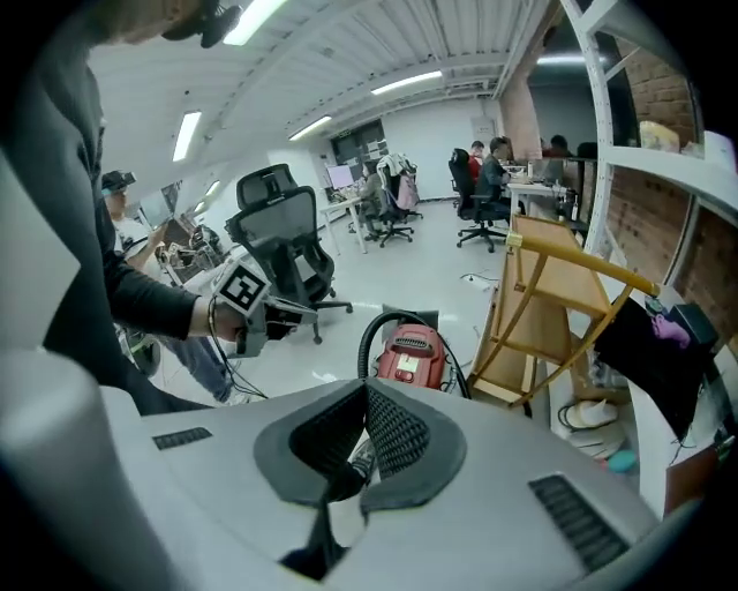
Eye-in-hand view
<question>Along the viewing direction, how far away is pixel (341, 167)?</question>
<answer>2499 millimetres, roughly.</answer>
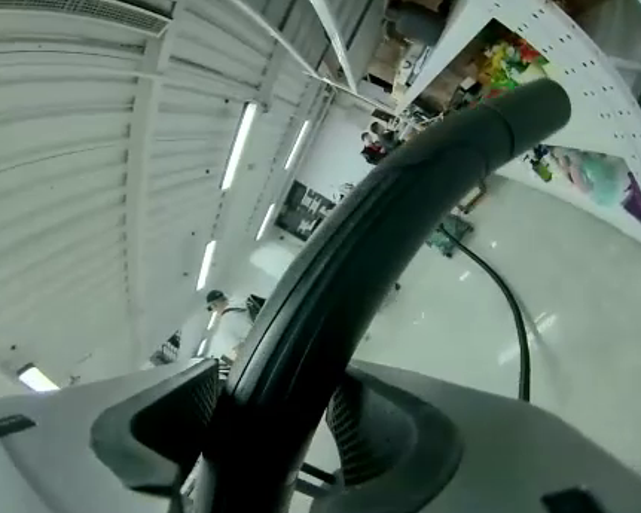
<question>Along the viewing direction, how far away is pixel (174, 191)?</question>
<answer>2419 millimetres, roughly.</answer>
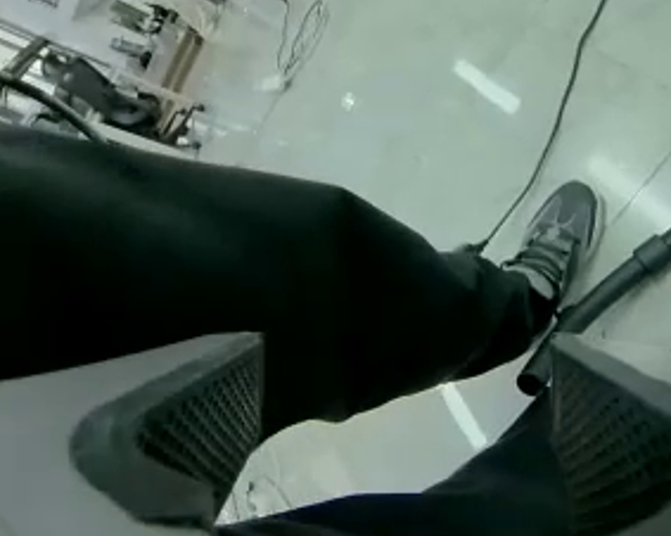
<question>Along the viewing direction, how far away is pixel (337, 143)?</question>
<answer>1054 millimetres, roughly.</answer>
